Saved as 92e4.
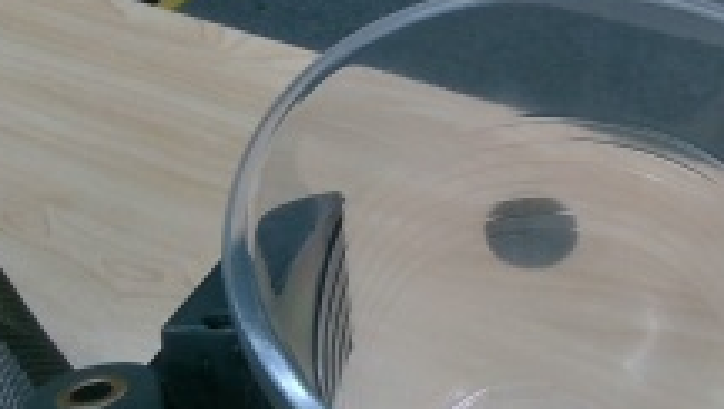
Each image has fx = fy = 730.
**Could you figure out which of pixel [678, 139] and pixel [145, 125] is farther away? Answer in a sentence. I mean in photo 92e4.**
Pixel [145, 125] sits farther back.

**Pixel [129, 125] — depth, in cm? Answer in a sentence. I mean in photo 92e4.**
It's roughly 47.4 cm from the lens.

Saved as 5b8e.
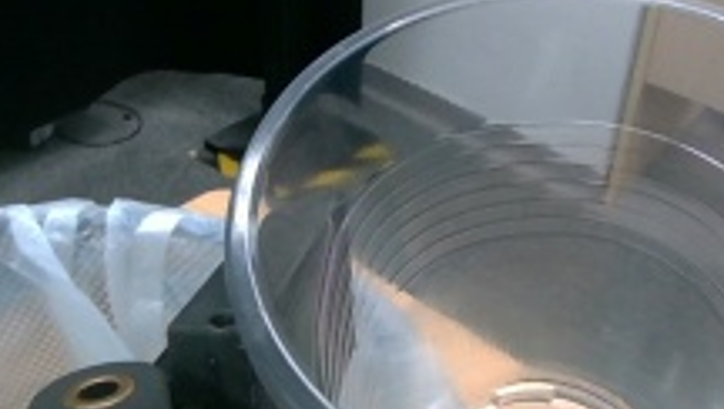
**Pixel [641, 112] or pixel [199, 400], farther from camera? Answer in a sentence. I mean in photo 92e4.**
Pixel [641, 112] lies farther out.

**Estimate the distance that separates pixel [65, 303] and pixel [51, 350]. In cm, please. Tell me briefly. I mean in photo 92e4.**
Looks like 9.4 cm.

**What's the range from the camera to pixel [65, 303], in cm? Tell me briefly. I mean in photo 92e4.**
39.2 cm from the camera.

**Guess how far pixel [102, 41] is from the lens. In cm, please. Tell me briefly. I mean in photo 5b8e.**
About 181.4 cm from the camera.

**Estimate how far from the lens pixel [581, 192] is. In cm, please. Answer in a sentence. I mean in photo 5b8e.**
I'd say 14.1 cm.

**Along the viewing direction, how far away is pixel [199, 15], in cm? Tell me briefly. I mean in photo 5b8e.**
Approximately 198.5 cm.

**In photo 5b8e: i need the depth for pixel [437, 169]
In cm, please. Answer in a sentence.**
The depth is 13.0 cm.

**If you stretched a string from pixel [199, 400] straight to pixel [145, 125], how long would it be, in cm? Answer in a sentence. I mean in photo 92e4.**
I get 41.6 cm.

